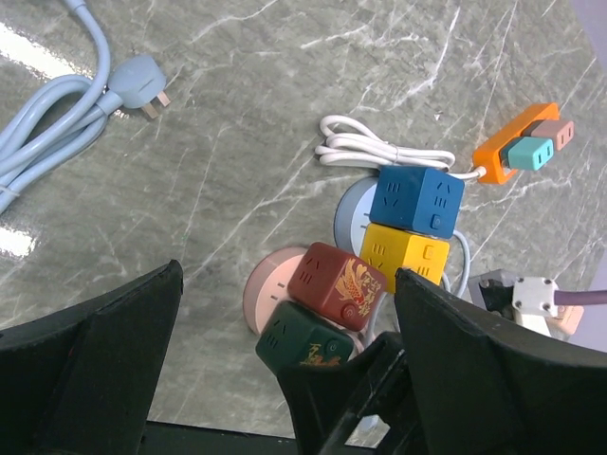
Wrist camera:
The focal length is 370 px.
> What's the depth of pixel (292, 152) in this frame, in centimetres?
35.4 cm
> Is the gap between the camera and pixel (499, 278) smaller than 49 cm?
Yes
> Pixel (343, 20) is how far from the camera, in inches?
14.1 in
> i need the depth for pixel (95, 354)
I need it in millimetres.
89 mm
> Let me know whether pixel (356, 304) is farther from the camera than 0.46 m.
No
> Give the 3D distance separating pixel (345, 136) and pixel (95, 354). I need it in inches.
11.8 in
